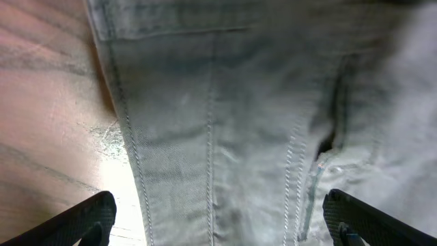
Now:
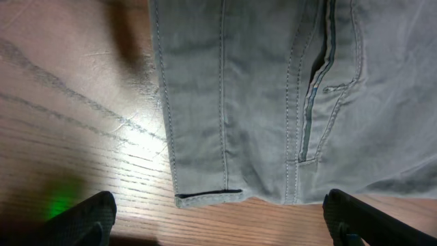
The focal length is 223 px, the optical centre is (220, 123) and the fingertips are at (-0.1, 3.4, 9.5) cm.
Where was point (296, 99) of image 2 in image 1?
[298, 177]
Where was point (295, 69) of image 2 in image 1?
[298, 147]
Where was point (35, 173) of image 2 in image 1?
out of view
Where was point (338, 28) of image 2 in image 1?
[351, 113]
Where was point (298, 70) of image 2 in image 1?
[300, 147]
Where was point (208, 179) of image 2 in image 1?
out of view
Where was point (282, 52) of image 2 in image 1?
[284, 132]
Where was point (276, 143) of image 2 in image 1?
[272, 223]
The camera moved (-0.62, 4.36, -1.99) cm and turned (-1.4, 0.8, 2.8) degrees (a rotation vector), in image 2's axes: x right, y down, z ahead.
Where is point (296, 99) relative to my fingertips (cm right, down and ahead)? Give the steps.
Match in image 1: (298, 177)
Lens distortion: small
Corrected for the turn = (298, 177) rotated by (1.4, -0.8, -2.8) degrees = (296, 167)
Shift in y = 167 - 99 = 68 px
Pixels from centre = 167 - 123 = 44 px
Depth = (focal length * move down - pixels from centre * move ahead) / shift = (223 * 4.36 - 44 * (-1.99)) / 68 = (972.28 - (-87.56)) / 68 = 1059.84 / 68 = 15.6 cm
Right of the camera = (x - centre x) * depth / focal length = (296 - 220) * 15.6 / 223 = 5.3 cm
Down from the camera = (y - centre y) * depth / focal length = (99 - 123) * 15.6 / 223 = -1.7 cm
Offset = (right, down, depth) - fingertips = (5.3, -1.7, 15.6) - (-0.1, 3.4, 9.5) = (5.4, -5.1, 6.1) cm
Is that point where the fingertips would close? no
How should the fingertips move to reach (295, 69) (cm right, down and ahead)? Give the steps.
Match in image 1: (298, 147)
Lens distortion: small
Corrected for the turn = (298, 147) rotated by (1.4, -0.8, -2.8) degrees = (295, 138)
Shift in y = 138 - 69 = 69 px
Pixels from centre = 138 - 123 = 15 px
Depth = (focal length * move down - pixels from centre * move ahead) / shift = (223 * 4.36 - 15 * (-1.99)) / 69 = (972.28 - (-29.85)) / 69 = 1002.13 / 69 = 14.5 cm
Right of the camera = (x - centre x) * depth / focal length = (295 - 220) * 14.5 / 223 = 4.9 cm
Down from the camera = (y - centre y) * depth / focal length = (69 - 123) * 14.5 / 223 = -3.5 cm
Offset = (right, down, depth) - fingertips = (4.9, -3.5, 14.5) - (-0.1, 3.4, 9.5) = (5.0, -6.9, 5.0) cm
Is that point where the fingertips would close? no
